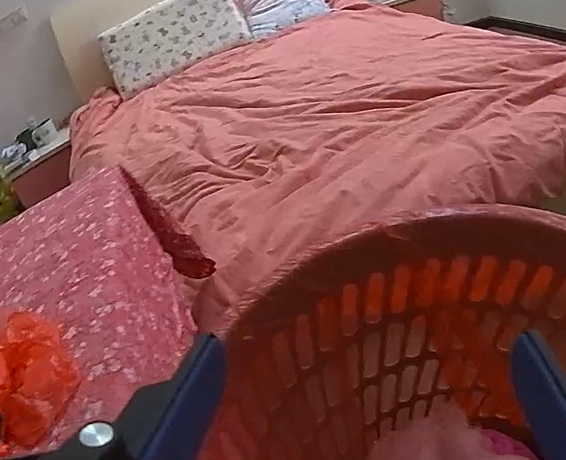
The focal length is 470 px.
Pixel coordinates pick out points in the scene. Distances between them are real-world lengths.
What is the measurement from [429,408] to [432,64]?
3.509ft

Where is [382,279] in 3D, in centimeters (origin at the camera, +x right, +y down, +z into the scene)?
(6.6, 3.3, 30.8)

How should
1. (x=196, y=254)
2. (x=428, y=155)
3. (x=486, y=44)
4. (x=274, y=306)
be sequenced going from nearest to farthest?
(x=274, y=306) → (x=196, y=254) → (x=428, y=155) → (x=486, y=44)

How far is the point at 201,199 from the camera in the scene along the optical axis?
94.1cm

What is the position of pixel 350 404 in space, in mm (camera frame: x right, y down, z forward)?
(48, 133, 341)

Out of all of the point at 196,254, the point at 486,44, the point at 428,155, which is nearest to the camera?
the point at 196,254

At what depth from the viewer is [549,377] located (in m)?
0.084

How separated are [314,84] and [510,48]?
1.946 ft

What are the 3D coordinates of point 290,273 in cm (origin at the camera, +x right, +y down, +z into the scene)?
(0.4, 2.7, 29.0)

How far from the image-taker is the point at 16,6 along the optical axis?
195.8 cm

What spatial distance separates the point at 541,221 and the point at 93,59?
7.690 ft

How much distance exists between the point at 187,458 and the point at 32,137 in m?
2.476

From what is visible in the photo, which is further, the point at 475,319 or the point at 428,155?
the point at 428,155

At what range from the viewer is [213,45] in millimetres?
2084

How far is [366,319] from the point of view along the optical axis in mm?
322

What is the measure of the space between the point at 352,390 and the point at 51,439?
21.7cm

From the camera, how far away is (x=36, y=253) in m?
0.431

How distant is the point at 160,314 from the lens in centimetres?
38.4

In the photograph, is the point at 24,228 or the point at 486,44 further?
the point at 486,44

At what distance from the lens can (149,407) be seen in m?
0.089

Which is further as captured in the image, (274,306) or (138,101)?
(138,101)

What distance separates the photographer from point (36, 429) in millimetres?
231

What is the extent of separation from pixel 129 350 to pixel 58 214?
10.84 inches
